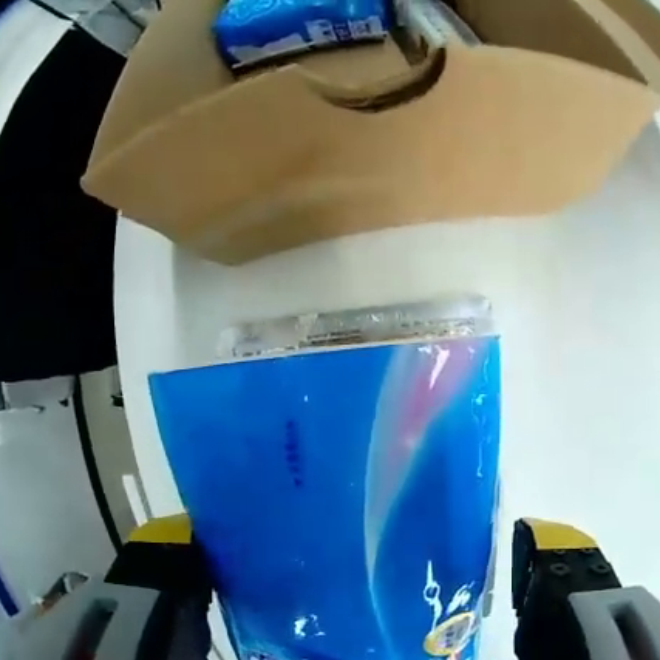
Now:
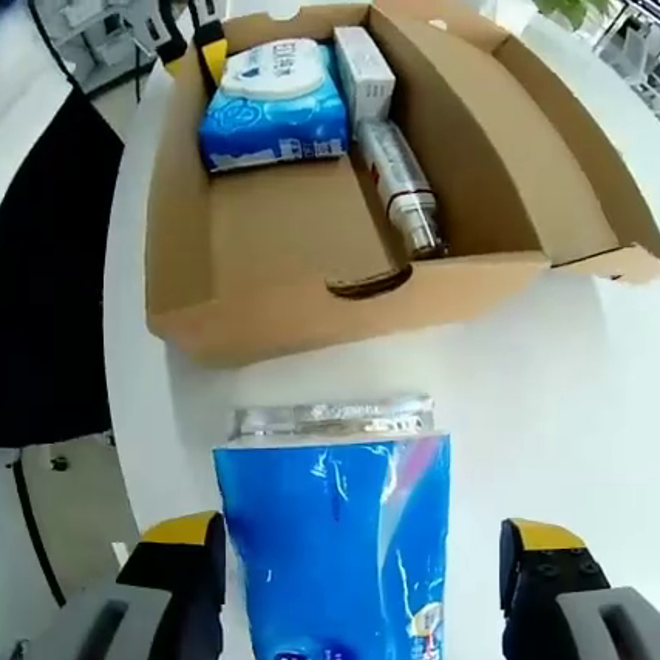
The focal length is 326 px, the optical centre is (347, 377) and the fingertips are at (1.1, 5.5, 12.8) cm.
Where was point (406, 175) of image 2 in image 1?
[459, 40]
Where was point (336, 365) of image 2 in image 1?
[375, 259]
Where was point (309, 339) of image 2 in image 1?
[324, 205]
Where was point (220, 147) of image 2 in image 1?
[238, 39]
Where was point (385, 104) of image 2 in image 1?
out of view
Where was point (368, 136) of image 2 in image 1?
[412, 12]
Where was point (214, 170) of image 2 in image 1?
[237, 66]
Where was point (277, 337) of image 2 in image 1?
[267, 191]
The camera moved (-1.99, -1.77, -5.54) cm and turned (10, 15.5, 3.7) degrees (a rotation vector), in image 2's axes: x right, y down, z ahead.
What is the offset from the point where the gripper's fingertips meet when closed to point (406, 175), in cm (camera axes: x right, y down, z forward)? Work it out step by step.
Match in image 1: (459, 40)
Lens distortion: too large to triangulate
Depth by eye ≈ 17.0 cm
Right of the camera ≈ 3.6 cm
Down from the camera ≈ -12.4 cm
Offset = (right, down, depth) - fingertips = (3.6, -12.4, 17.0) - (1.1, 5.5, 12.8) = (2.5, -17.9, 4.2) cm
Is that point where the fingertips would close? no
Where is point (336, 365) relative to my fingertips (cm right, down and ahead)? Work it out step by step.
Match in image 1: (375, 259)
Lens distortion: small
With the camera's turn undone = (375, 259) rotated by (-10, -15.5, -3.7) degrees = (281, 320)
Shift in x = 281 - 336 = -55 px
Pixels from centre = 281 - 347 = -66 px
Depth = (focal length * move right - pixels from centre * move ahead) / shift = (326 * (-1.99) - (-66) * (-5.54)) / (-55) = (-648.74 - 365.64) / (-55) = -1014.38 / (-55) = 18.4 cm
Right of the camera = (x - centre x) * depth / focal length = (336 - 347) * 18.4 / 326 = -0.6 cm
Down from the camera = (y - centre y) * depth / focal length = (365 - 377) * 18.4 / 326 = -0.7 cm
Offset = (right, down, depth) - fingertips = (-0.6, -0.7, 18.4) - (1.1, 5.5, 12.8) = (-1.7, -6.2, 5.6) cm
Is that point where the fingertips would close? no
